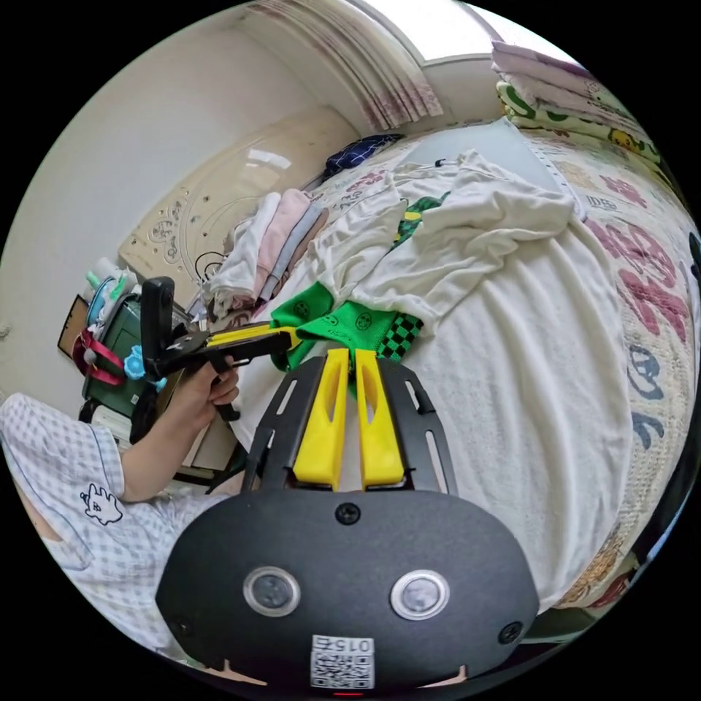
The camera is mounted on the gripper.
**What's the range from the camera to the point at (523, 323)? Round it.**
18 centimetres

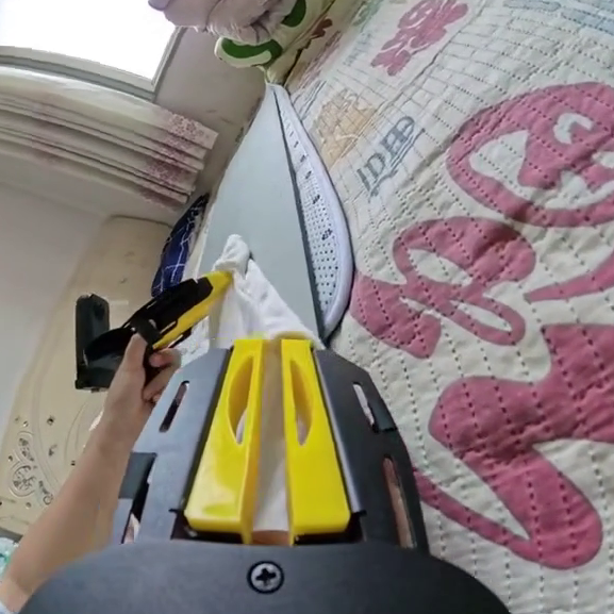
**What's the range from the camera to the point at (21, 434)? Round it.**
117 centimetres

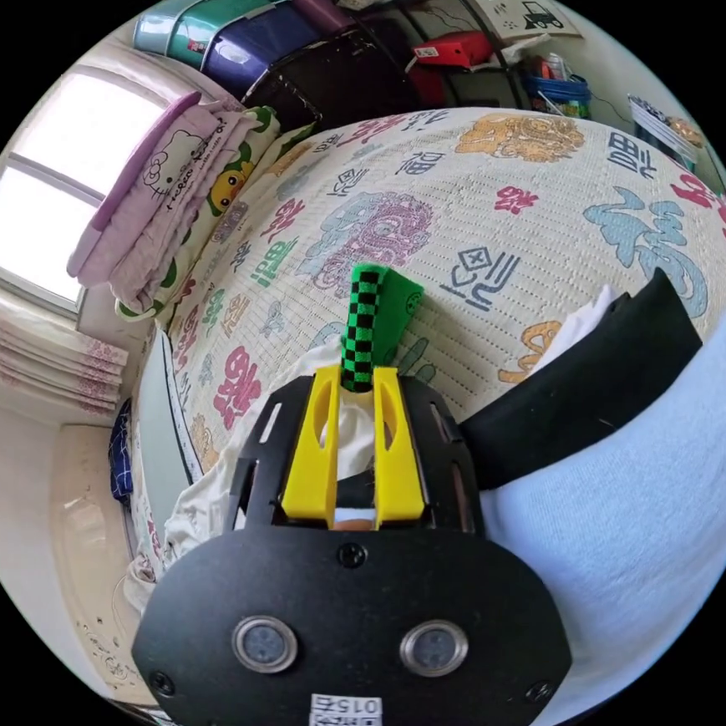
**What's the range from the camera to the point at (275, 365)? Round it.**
48 centimetres

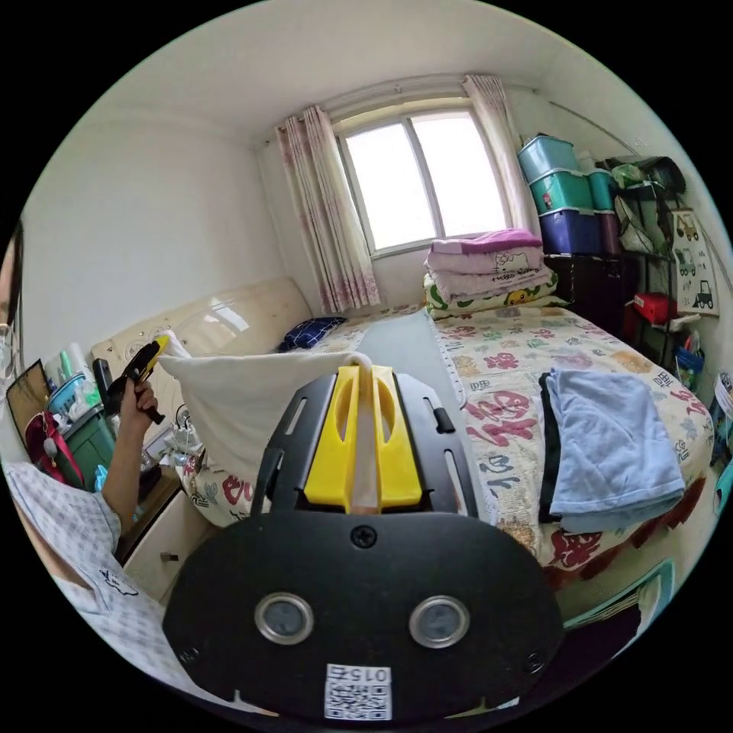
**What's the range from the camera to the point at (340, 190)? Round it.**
216 centimetres

